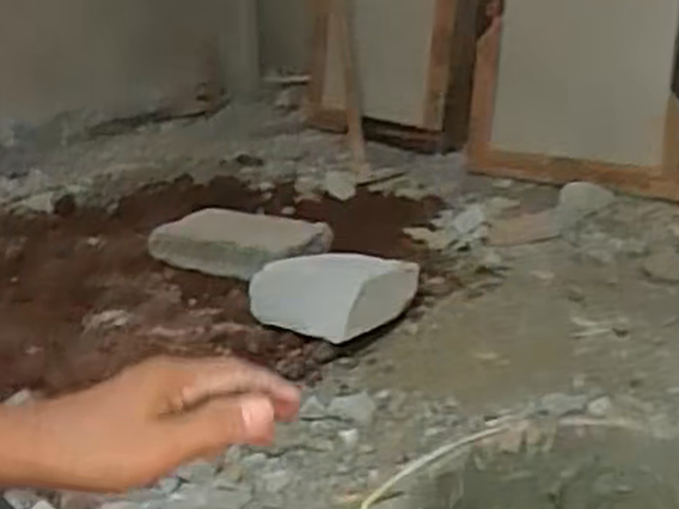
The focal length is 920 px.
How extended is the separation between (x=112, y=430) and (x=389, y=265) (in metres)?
1.149

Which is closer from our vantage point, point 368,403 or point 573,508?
point 573,508

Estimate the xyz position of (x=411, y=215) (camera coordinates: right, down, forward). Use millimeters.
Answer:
(167, -89, 2145)

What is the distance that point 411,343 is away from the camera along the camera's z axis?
4.996 feet

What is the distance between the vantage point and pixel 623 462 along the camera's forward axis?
33.25 inches

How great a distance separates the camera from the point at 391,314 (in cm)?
152.6

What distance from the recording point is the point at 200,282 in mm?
1824

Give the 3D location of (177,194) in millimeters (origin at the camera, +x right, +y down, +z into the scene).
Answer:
(-431, -160, 2467)

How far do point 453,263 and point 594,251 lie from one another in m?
0.280

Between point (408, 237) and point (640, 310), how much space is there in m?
0.601

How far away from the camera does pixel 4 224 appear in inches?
91.62

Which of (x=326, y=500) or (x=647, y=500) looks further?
(x=326, y=500)

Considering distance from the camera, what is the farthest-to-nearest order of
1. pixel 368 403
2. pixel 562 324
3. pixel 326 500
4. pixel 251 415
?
pixel 562 324, pixel 368 403, pixel 326 500, pixel 251 415

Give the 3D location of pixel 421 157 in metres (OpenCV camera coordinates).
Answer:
(0.232, -0.276, 2.644)

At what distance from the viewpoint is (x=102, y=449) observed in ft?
1.434

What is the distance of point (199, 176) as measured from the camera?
111.56 inches

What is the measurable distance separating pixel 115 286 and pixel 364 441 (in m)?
0.695

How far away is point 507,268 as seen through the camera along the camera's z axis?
184.5cm

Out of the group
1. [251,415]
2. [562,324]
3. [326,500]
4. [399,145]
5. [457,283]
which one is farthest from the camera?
[399,145]

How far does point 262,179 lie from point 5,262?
900 mm

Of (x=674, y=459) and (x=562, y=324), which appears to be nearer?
(x=674, y=459)

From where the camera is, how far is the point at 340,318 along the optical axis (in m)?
1.513

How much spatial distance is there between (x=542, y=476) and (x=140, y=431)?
0.520 m
